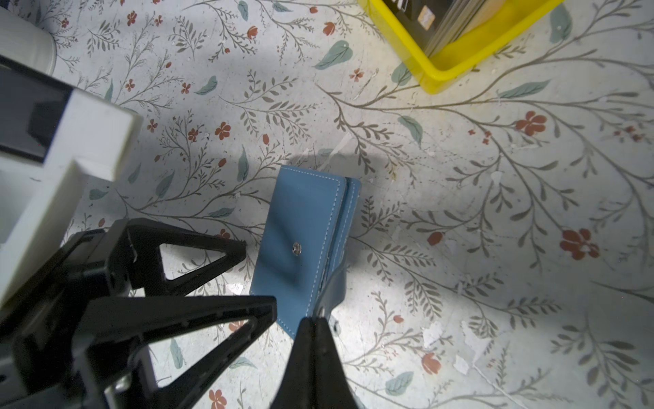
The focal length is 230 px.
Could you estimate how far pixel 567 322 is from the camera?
13.8cm

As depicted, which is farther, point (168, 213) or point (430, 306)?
point (168, 213)

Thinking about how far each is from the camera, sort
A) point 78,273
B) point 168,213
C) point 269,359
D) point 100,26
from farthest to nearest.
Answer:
point 100,26
point 168,213
point 269,359
point 78,273

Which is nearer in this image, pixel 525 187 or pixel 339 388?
pixel 339 388

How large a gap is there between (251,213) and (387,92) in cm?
14.6

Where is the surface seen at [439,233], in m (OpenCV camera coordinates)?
(0.086, 0.022, 0.161)

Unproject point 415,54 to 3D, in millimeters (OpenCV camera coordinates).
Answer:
(58, -81, 136)

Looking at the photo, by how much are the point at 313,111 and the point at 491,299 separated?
0.595 ft

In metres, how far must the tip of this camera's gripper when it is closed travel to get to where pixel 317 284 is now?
0.039

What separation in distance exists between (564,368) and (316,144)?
210 millimetres

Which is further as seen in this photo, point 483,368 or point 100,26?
point 100,26

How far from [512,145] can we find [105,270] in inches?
9.75

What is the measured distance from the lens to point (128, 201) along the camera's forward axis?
249mm

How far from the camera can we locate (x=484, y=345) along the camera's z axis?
149mm

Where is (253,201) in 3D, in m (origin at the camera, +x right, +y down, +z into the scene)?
(-0.057, 0.001, 0.205)

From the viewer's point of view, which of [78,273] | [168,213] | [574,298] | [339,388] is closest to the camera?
[339,388]

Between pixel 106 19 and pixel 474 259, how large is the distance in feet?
1.512

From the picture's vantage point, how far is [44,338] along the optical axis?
89 millimetres

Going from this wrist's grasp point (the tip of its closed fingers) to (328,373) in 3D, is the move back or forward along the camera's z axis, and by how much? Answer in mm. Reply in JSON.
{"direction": "back", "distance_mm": 29}

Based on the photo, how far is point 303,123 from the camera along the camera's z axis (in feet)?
0.648

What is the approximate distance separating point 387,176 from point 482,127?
0.230ft

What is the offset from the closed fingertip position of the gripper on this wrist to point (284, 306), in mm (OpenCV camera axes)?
(-21, 13, 52)

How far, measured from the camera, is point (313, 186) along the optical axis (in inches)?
5.59

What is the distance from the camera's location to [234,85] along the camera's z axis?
0.726ft

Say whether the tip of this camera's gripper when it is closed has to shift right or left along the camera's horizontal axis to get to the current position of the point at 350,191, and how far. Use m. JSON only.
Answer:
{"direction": "right", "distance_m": 0.019}

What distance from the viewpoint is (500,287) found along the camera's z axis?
14.9cm

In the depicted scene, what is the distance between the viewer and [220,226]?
21.3cm
